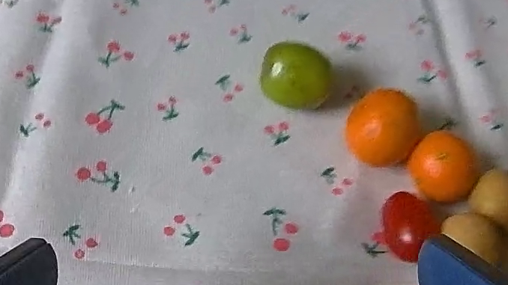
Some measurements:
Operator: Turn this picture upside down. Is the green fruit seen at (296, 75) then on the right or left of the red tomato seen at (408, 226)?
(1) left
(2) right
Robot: 2
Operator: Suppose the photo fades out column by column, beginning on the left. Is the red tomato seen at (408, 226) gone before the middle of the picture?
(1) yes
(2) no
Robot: 2
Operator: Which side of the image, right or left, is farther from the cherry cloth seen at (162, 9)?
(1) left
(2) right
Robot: 2
